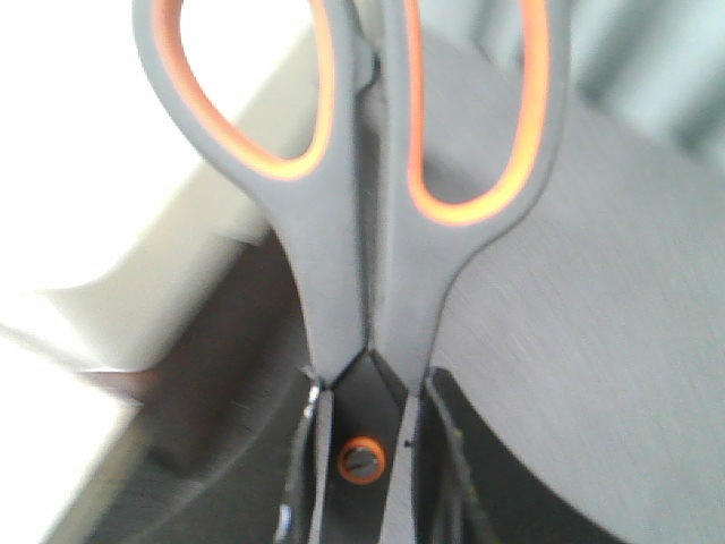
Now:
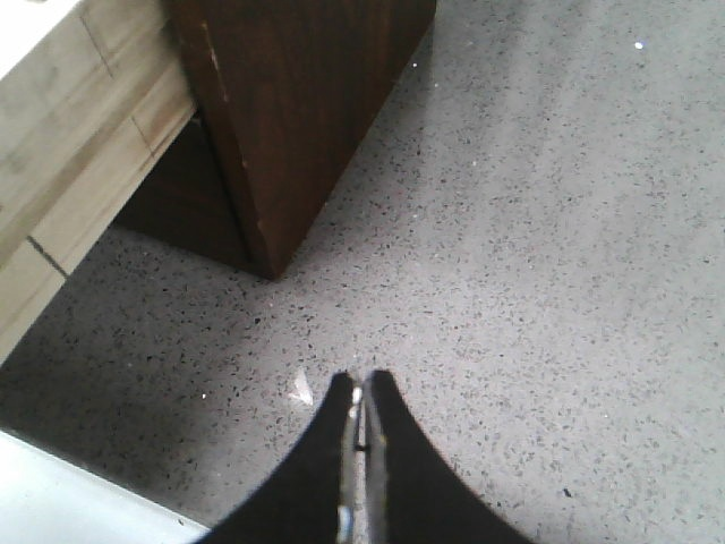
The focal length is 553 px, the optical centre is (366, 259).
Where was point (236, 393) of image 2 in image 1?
out of view
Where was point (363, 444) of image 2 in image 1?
on the gripper
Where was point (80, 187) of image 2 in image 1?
out of view
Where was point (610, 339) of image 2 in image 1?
out of view
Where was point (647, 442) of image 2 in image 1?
out of view
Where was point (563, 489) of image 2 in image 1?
out of view
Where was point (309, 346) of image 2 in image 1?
out of view
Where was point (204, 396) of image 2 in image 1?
out of view
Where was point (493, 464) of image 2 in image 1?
out of view
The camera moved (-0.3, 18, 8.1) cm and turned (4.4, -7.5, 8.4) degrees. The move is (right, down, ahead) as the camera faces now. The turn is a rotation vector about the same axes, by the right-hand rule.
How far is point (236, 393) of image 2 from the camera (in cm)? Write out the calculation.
Same point in image 1: out of view, so can't triangulate
Estimated depth ≈ 26.5 cm
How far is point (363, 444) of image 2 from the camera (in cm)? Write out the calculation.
Same point in image 1: it moves with the camera, so can't triangulate
Estimated depth ≈ 10.2 cm
